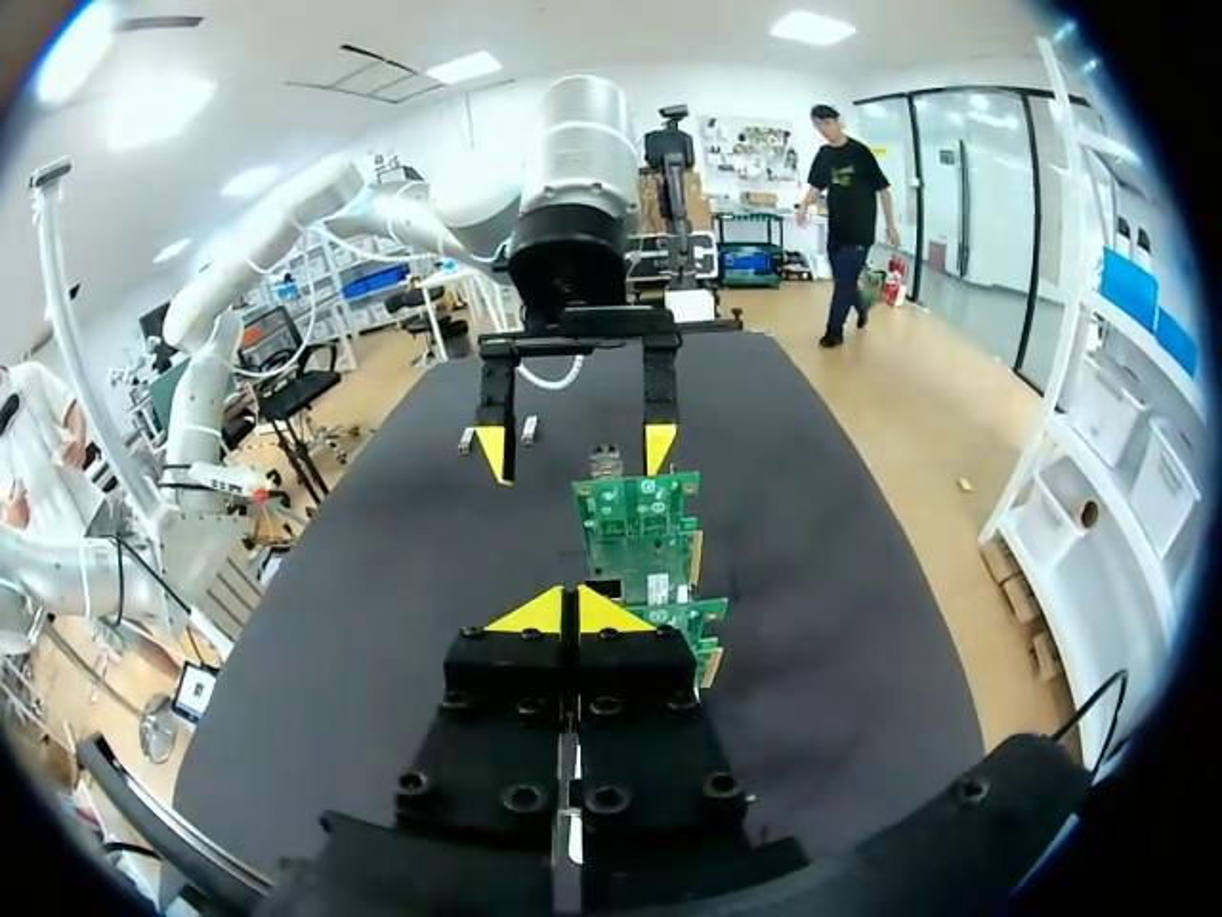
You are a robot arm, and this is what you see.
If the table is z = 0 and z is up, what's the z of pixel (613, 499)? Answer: 14 centimetres
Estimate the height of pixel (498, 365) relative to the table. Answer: 18 centimetres
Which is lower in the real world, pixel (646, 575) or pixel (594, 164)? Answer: pixel (646, 575)
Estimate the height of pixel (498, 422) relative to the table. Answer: 15 centimetres
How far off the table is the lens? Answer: 28 centimetres
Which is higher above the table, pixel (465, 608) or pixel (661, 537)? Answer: pixel (661, 537)
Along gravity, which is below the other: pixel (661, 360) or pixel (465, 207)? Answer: pixel (661, 360)
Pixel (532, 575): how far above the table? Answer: 0 centimetres
